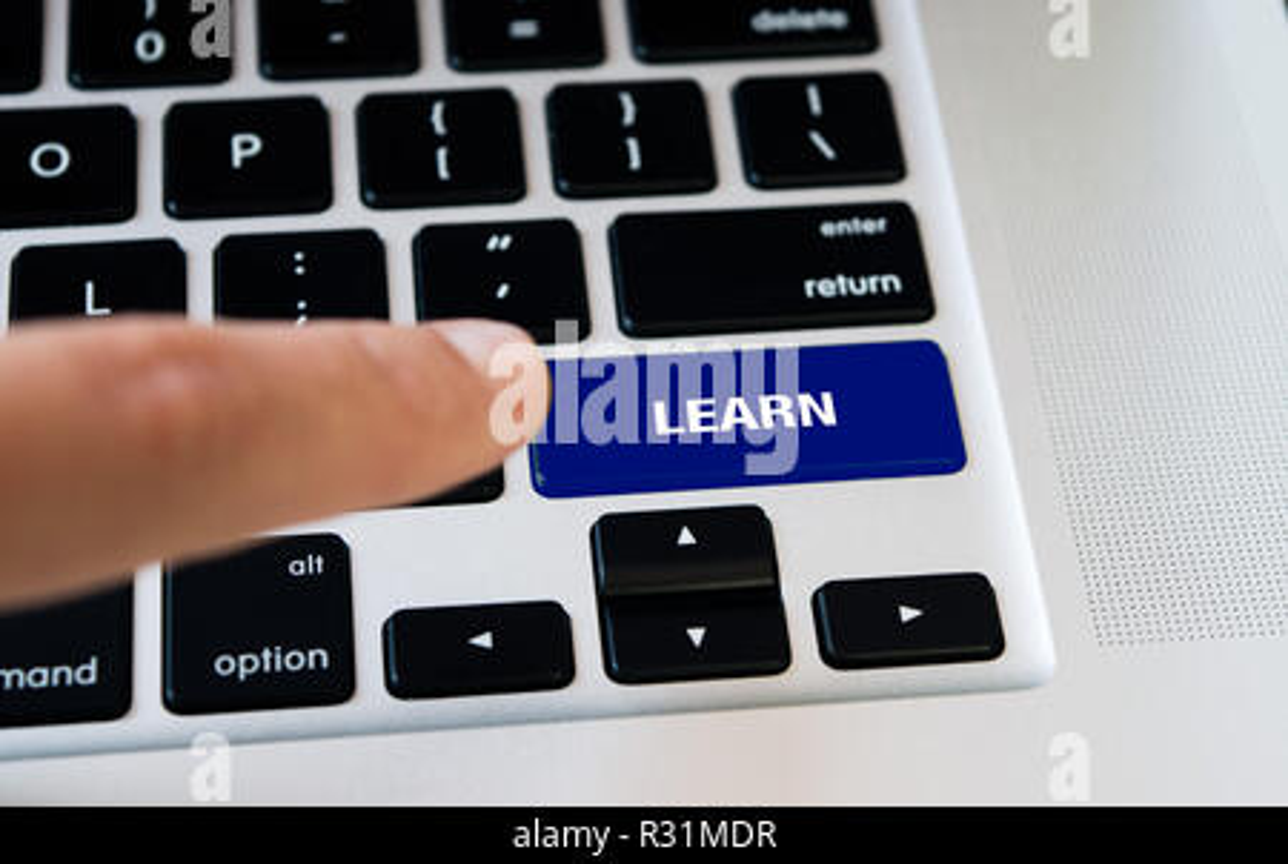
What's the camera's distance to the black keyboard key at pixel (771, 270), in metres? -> approximately 0.228 m
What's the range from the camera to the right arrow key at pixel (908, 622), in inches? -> approximately 8.3 in
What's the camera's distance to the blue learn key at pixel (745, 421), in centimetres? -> approximately 21.9 cm
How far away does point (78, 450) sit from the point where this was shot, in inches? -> approximately 6.1 in
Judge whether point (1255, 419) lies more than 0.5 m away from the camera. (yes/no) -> no
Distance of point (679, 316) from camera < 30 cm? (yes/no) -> yes
